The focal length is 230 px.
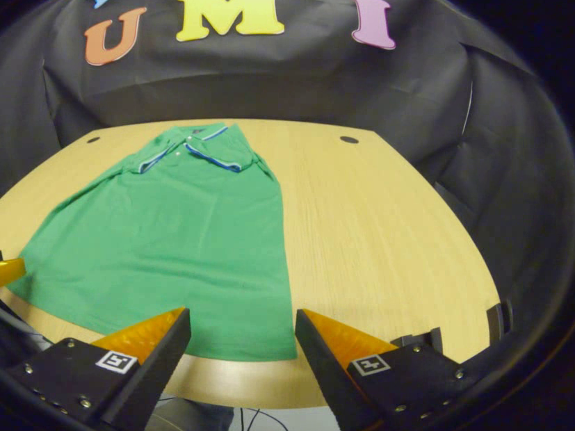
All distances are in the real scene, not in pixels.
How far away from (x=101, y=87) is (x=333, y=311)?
40.69 inches

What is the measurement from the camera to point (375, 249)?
271 mm

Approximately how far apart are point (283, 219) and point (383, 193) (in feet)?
0.667

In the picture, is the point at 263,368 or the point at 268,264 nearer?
the point at 263,368

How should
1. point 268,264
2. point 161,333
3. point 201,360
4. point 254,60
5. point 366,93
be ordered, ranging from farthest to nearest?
point 366,93 > point 254,60 > point 268,264 > point 201,360 > point 161,333

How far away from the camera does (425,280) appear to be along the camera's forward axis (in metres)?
0.235

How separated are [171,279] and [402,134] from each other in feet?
2.826

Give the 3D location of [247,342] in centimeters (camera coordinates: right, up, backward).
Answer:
(-3.0, -12.7, -16.6)

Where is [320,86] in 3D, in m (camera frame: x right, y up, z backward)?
(0.128, 0.462, -0.603)

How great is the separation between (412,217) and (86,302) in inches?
18.47

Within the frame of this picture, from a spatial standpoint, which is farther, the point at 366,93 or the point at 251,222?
the point at 366,93

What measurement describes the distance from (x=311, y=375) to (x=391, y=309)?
0.368 ft

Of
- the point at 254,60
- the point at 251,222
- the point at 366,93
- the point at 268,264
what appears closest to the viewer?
the point at 268,264

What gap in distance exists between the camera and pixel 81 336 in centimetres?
11.9

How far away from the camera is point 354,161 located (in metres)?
0.471

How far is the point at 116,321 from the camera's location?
14.7 cm

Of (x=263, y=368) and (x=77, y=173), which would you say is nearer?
(x=263, y=368)

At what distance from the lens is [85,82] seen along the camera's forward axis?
0.444 meters

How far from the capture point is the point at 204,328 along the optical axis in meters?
0.169

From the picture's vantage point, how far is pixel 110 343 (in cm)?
6.7

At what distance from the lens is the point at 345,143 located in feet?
1.835

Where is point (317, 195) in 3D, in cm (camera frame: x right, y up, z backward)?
(4.8, 3.5, -35.0)

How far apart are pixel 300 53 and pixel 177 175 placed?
565 mm
